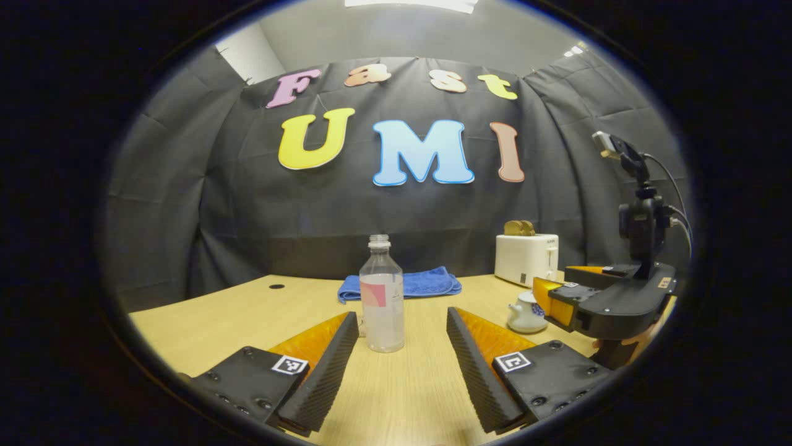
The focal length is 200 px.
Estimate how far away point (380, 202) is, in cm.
68.8
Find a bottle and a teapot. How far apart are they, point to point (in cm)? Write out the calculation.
Bottle: pixel (380, 271), depth ~ 26.0 cm
Teapot: pixel (526, 318), depth ~ 24.6 cm
Difference across the image ~ 26.2 cm
Depth difference = 26.0 - 24.6 = 1.4 cm
Straight-line distance = sqrt(difference across the image**2 + depth difference**2) = sqrt(26.2**2 + 1.4**2) = 26.2 cm
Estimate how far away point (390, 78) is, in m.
0.703
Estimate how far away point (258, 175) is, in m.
0.683
